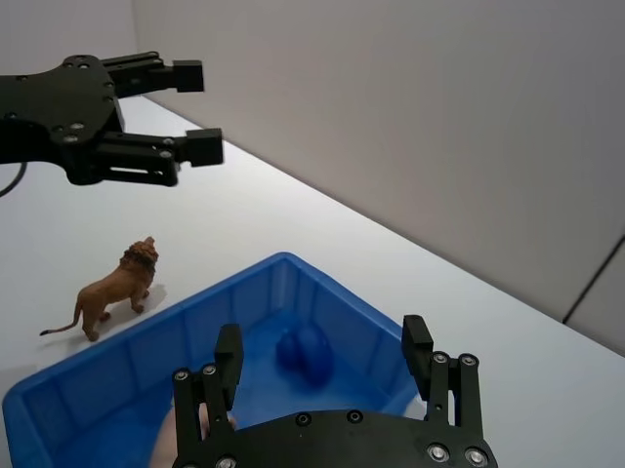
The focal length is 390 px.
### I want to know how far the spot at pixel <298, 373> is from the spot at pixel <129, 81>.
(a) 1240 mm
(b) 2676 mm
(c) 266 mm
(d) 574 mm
c

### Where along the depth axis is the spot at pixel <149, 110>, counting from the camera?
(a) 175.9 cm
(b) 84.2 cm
b

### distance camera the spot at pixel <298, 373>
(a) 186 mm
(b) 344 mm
b

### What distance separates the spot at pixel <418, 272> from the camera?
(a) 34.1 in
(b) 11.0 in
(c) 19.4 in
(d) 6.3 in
c

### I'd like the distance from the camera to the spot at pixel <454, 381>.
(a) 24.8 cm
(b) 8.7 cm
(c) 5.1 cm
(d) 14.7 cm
d

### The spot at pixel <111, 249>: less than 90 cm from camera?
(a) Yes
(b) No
a

